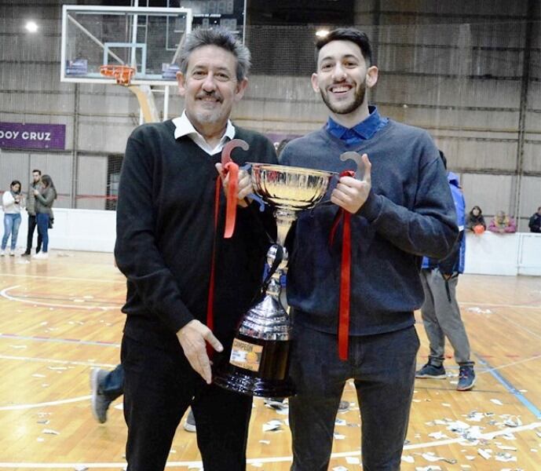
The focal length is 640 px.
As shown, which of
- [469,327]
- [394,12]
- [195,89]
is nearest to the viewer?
[195,89]

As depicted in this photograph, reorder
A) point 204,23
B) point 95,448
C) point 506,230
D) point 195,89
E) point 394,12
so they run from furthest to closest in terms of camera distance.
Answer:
point 394,12 > point 506,230 > point 204,23 > point 95,448 > point 195,89

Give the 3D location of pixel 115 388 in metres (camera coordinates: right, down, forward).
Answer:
(-0.76, 0.75, 3.13)

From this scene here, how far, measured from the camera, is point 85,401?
3697 millimetres

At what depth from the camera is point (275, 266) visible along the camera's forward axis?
164cm

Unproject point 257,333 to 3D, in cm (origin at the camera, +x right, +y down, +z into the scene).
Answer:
(-3, 24, 160)

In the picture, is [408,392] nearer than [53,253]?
Yes

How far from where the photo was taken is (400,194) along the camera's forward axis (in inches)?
67.7

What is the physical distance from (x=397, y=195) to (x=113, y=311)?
211 inches

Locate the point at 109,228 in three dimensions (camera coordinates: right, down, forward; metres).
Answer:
(-3.29, -0.15, 13.09)

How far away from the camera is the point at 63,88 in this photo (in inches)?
677

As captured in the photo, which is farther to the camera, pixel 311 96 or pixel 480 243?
pixel 311 96

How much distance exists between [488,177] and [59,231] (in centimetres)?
1048

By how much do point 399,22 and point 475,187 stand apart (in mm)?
4639

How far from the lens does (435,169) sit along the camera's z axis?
5.62 ft

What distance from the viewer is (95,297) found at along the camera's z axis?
746 centimetres

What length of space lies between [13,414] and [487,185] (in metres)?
14.8

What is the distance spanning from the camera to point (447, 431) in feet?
11.4

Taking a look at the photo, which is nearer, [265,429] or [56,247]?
[265,429]

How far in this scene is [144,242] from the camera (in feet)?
5.33

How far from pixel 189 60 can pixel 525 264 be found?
12069 mm

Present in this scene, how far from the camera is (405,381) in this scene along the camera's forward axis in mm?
1726

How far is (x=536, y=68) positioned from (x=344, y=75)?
1631 centimetres
